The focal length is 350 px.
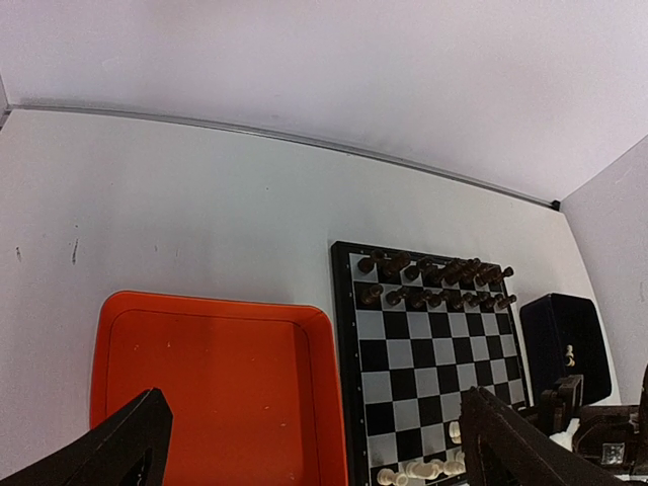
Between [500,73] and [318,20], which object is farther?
[500,73]

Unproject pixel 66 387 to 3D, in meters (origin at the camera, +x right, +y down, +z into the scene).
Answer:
(-0.207, 0.125, 0.218)

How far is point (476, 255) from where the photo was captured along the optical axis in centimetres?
48.5

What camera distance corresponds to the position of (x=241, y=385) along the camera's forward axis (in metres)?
0.280

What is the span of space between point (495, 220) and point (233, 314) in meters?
0.482

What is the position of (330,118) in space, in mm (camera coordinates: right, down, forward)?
(23, -165, 462)

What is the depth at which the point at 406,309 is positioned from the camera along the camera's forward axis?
369mm

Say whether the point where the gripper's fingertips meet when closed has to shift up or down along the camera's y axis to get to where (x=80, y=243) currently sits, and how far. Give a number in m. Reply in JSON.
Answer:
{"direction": "up", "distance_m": 0.047}

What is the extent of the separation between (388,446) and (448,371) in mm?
114

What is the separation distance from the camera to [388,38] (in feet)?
1.162

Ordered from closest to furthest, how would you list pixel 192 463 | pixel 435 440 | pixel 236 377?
1. pixel 192 463
2. pixel 236 377
3. pixel 435 440

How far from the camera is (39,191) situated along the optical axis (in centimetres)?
28.3

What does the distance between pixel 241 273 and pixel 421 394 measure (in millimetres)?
224

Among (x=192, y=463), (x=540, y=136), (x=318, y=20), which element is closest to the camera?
(x=192, y=463)

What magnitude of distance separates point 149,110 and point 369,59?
0.949 feet

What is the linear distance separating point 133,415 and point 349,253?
316mm

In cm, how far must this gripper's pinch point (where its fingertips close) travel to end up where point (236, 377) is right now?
21.2

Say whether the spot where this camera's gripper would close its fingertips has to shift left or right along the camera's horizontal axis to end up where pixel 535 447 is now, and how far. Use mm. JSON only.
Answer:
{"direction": "right", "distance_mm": 50}

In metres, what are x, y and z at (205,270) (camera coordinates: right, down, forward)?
(-0.105, 0.032, 0.320)

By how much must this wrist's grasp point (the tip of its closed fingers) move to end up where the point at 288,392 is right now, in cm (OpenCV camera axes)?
(-2.3, 8.8, 19.8)

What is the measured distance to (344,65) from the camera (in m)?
0.385

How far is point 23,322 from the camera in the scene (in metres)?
0.224

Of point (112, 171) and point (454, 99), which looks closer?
point (112, 171)

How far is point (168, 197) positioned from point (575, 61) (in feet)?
1.951

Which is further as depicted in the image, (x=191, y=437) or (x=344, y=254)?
(x=344, y=254)

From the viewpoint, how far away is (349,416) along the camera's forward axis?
0.290m

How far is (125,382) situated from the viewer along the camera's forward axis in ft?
0.791
